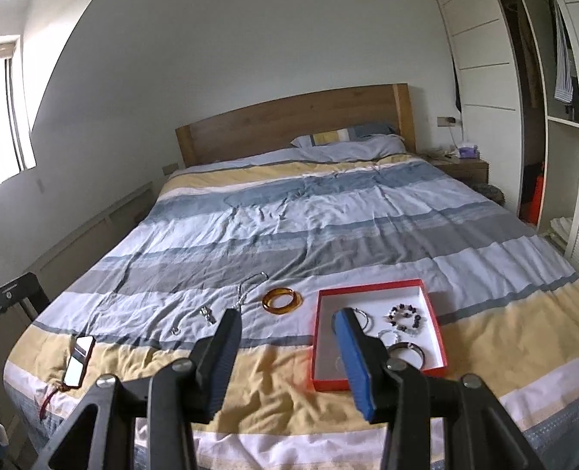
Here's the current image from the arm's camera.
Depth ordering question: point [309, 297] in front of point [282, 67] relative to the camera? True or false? true
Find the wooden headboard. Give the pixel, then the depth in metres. [293, 128], 1.9m
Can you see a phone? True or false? true
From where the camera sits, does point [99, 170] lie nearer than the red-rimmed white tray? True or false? false
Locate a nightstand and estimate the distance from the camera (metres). [461, 169], 1.5m
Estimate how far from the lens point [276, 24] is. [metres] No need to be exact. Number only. 1.6
